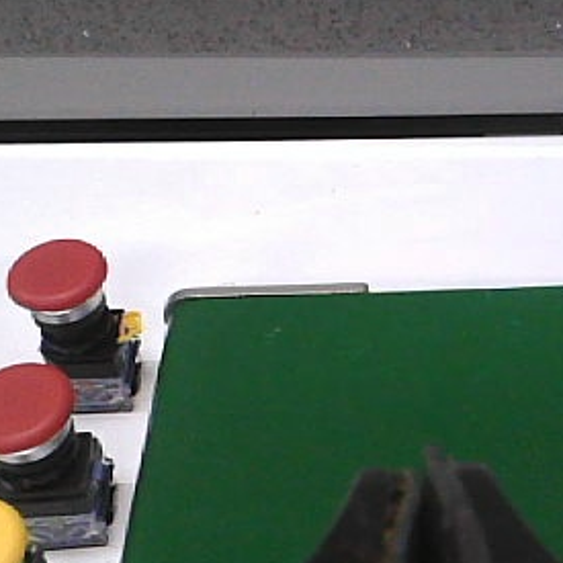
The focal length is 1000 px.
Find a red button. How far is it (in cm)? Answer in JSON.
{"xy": [56, 275], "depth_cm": 39.2}
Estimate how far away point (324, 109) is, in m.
0.57
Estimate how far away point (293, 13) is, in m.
0.51
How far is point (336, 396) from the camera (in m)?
0.36
